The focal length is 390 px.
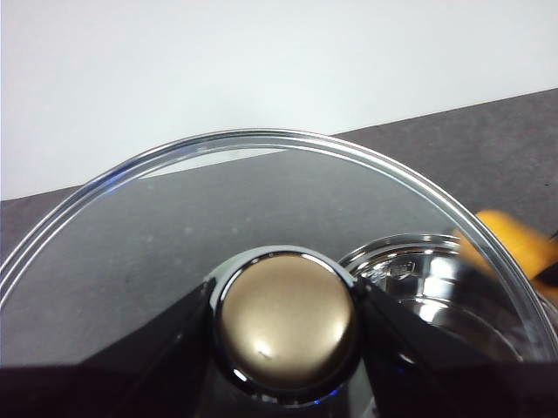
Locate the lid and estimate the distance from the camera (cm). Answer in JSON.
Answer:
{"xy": [175, 226], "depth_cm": 69.2}

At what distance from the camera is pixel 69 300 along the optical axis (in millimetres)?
591

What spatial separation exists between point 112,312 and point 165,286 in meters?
0.08

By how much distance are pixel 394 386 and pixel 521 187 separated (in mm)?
688

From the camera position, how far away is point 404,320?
0.10 m

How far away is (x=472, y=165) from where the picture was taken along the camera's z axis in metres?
0.73

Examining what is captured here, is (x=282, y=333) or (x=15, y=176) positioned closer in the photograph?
(x=282, y=333)

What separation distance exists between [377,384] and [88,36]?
0.73 meters

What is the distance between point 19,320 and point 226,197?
36.9cm

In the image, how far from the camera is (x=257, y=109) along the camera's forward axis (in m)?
0.79

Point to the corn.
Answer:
(514, 245)

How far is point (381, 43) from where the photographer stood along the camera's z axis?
763 mm

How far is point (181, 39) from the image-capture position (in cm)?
68.8

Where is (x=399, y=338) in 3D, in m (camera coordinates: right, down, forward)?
(0.026, 0.029, 0.090)

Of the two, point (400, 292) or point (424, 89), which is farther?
point (424, 89)

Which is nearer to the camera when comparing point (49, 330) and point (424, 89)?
point (49, 330)

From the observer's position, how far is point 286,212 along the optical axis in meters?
0.69

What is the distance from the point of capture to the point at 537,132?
78.4 centimetres

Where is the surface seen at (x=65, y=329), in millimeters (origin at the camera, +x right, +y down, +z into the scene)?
(-304, 167, 550)
